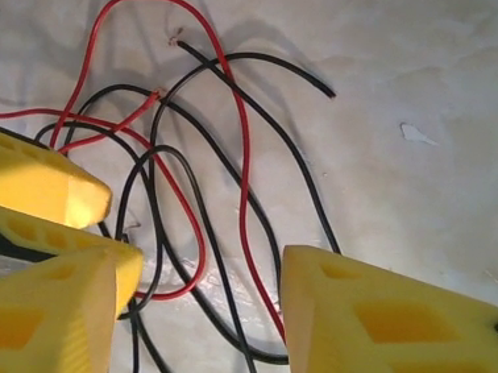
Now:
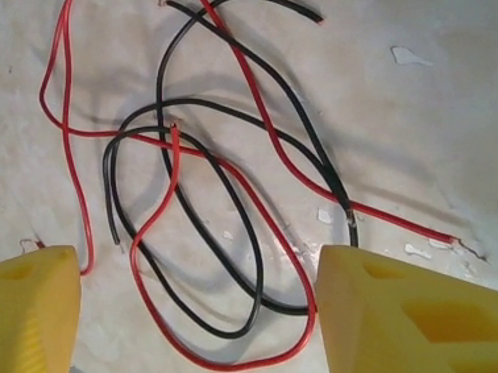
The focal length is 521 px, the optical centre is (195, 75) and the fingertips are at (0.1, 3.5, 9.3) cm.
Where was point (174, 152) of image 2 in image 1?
[160, 185]
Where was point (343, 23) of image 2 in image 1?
[356, 95]
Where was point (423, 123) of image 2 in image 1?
[423, 195]
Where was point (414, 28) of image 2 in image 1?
[424, 110]
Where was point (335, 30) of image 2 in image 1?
[347, 101]
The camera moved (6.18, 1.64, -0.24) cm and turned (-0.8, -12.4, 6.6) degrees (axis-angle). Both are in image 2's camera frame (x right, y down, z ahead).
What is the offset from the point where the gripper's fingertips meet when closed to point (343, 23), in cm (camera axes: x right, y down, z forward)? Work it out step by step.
Match in image 1: (356, 95)
Lens distortion: small
Without the rotation = (356, 95) rotated by (0.8, 12.4, -6.6) degrees = (491, 62)
Shift in x = 491 − 343 = 148 px
Pixels from centre = 491 − 195 = 296 px
Depth = (focal length × move right − pixels from centre × move ahead) ÷ shift = (521 × 6.18 − 296 × (-0.24)) ÷ 148 = (3219.78 − (-71.04)) ÷ 148 = 3290.82 ÷ 148 = 22.2 cm
Right of the camera = (x − centre x) × depth ÷ focal length = (343 − 195) × 22.2 ÷ 521 = 6.3 cm
Down from the camera = (y − centre y) × depth ÷ focal length = (23 − 75) × 22.2 ÷ 521 = -2.2 cm
From the fingertips = (right, down, depth) − fingertips = (6.3, -2.2, 22.2) − (0.1, 3.5, 9.3) = (6.2, -5.7, 12.9) cm
Between the fingers? no
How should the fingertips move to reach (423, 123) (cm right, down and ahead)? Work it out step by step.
Match in image 1: (423, 195)
Lens distortion: small
Without the rotation = (423, 195) rotated by (0.8, 12.4, -6.6) degrees = (587, 165)
Shift in x = 587 − 423 = 164 px
Pixels from centre = 587 − 195 = 392 px
Depth = (focal length × move right − pixels from centre × move ahead) ÷ shift = (521 × 6.18 − 392 × (-0.24)) ÷ 164 = (3219.78 − (-94.08)) ÷ 164 = 3313.86 ÷ 164 = 20.2 cm
Right of the camera = (x − centre x) × depth ÷ focal length = (423 − 195) × 20.2 ÷ 521 = 8.8 cm
Down from the camera = (y − centre y) × depth ÷ focal length = (123 − 75) × 20.2 ÷ 521 = 1.9 cm
From the fingertips = (right, down, depth) − fingertips = (8.8, 1.9, 20.2) − (0.1, 3.5, 9.3) = (8.7, -1.6, 10.9) cm
Between the fingers? no
